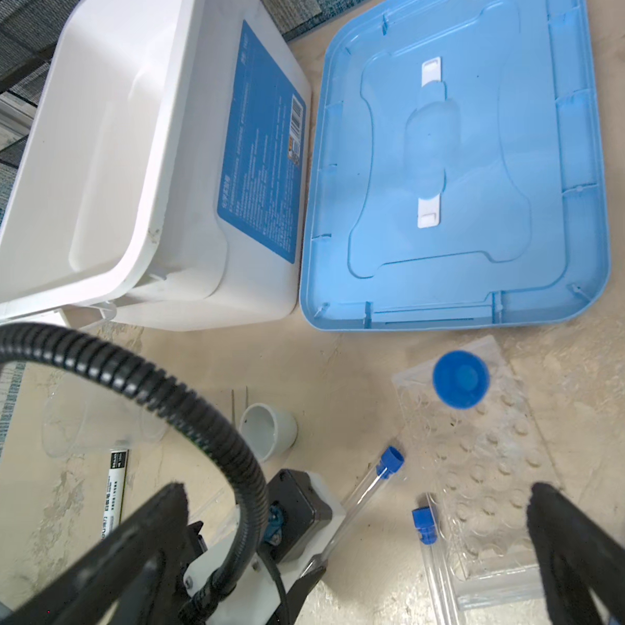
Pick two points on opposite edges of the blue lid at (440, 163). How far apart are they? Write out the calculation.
Real size ≈ 25.8 cm
Edges: (312, 166), (602, 160)
Size in the image = √((602 − 312)² + (166 − 160)²) = 290 px
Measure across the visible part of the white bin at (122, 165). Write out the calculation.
Real size ≈ 26.7 cm
Edges: (23, 159), (306, 167)
Size in the image = √((306 − 23)² + (167 − 159)²) = 283 px
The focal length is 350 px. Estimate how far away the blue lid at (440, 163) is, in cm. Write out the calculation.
Distance = focal length × real size / size in the image = 350 × 25.8 / 290 = 31.1 cm
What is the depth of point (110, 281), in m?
0.201
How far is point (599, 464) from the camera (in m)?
0.214
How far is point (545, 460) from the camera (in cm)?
22.6
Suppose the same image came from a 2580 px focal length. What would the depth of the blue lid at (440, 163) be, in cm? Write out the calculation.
Distance = focal length × real size / size in the image = 2580 × 25.8 / 290 = 229.5 cm
